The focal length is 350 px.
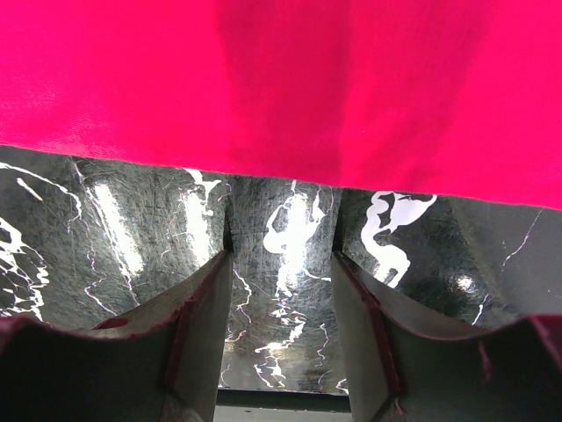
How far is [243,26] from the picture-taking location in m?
0.09

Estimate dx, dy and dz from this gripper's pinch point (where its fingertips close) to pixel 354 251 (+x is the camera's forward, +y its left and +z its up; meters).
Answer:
(-0.003, -0.031, 0.004)

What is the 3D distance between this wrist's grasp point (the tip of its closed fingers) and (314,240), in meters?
0.02

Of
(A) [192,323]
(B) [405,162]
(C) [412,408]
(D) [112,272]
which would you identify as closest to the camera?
(C) [412,408]

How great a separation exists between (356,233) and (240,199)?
49 mm

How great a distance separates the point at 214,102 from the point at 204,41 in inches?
0.65

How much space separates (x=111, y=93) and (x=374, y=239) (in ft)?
0.35

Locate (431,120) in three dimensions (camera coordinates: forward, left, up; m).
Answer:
(0.101, -0.044, 0.028)

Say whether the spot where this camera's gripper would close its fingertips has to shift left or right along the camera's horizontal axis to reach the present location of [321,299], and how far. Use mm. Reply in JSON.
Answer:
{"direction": "right", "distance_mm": 21}

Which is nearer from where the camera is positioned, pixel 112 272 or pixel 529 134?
pixel 529 134

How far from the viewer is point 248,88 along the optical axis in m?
0.10

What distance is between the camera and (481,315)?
0.18 m

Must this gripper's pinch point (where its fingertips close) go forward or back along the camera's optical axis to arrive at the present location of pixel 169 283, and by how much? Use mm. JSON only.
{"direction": "forward", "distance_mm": 20}

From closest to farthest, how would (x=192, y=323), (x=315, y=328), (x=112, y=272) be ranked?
(x=192, y=323), (x=112, y=272), (x=315, y=328)

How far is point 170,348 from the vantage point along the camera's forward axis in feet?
0.23

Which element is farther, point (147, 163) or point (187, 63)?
point (147, 163)

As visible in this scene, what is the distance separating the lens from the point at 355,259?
0.492ft

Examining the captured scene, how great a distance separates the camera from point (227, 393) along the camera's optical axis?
287 mm

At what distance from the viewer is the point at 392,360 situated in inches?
2.65

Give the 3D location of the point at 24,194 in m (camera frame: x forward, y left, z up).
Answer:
(0.130, 0.100, 0.008)

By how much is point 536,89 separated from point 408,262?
8.0cm

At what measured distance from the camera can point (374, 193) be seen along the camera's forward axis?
0.12 meters

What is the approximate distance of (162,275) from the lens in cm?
16.4

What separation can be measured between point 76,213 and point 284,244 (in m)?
0.09

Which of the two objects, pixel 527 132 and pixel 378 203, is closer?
pixel 527 132

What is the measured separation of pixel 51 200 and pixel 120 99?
0.06 m

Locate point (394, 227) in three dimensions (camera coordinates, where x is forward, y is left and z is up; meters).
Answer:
(0.135, -0.043, -0.005)
